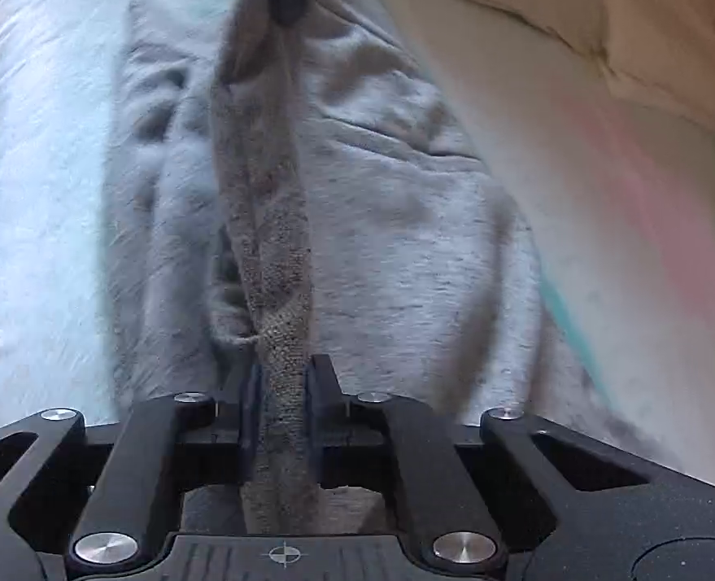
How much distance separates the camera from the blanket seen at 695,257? ~45.5 cm.
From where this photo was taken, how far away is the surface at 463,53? ~43.6 cm.
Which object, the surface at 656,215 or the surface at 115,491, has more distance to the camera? The surface at 656,215.
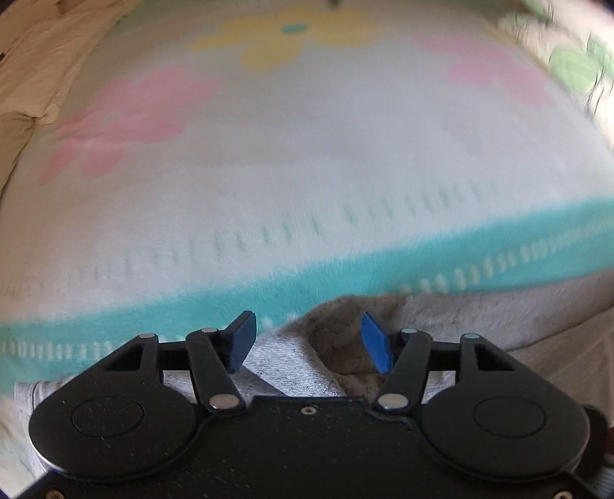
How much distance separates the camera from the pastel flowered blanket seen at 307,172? ~25.4 cm.
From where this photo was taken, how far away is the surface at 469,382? ~6.4 cm.
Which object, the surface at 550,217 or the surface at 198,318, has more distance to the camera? The surface at 550,217.
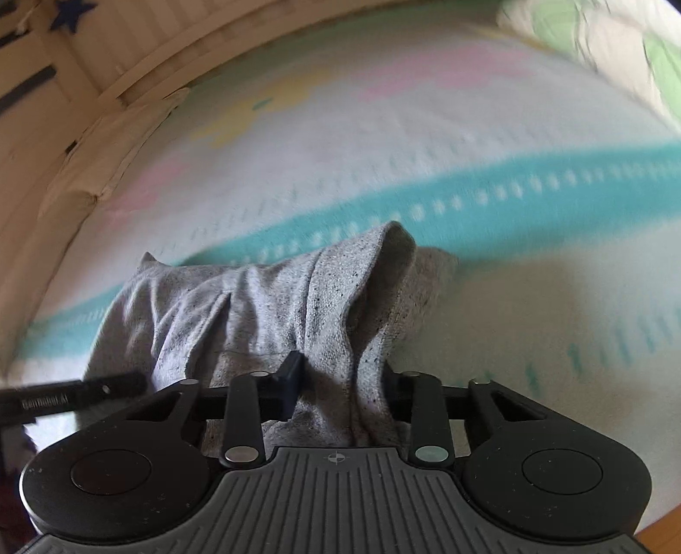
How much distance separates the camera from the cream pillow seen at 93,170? ~72.8 cm.
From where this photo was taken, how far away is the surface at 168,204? ~50.6 cm.
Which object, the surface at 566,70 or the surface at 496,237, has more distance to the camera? The surface at 566,70.
